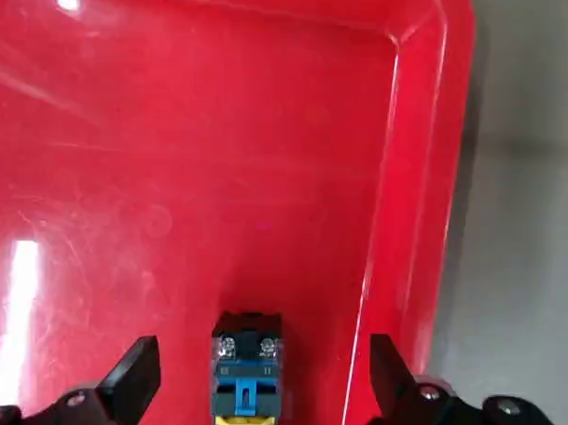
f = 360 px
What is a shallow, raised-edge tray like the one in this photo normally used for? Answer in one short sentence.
It is normally used for holding or carrying items and keeping them together.
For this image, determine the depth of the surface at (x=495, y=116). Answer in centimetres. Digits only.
18.8
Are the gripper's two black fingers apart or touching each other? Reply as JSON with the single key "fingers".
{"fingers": "apart"}
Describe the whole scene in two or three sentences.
A shiny red tray with raised edges fills most of the view, with a plain grey surface visible to its right. Near the bottom, a small black, blue and yellow component with two metal screws sits in the tray. Black gripper fingers reach in from the bottom on either side of it.
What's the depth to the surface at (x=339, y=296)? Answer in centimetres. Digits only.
18.1
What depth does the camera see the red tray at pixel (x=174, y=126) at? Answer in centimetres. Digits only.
18.0
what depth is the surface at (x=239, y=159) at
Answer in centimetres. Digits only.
18.1
